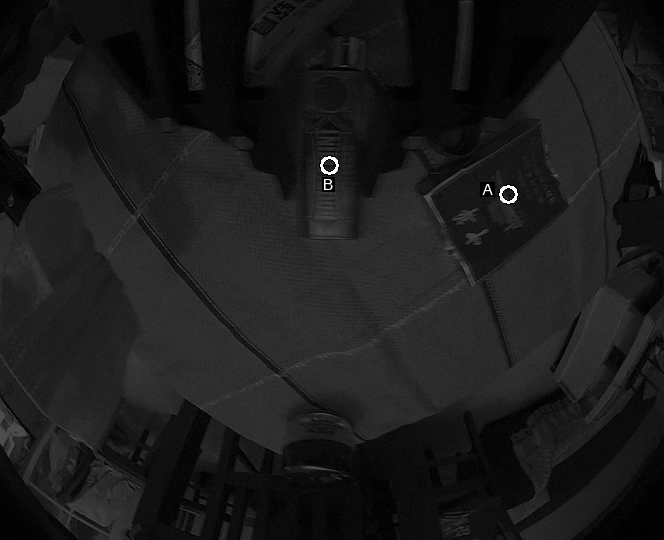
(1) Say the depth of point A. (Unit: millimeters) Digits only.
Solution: 114
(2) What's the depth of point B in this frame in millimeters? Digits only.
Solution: 104
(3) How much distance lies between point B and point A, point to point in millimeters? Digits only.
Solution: 100
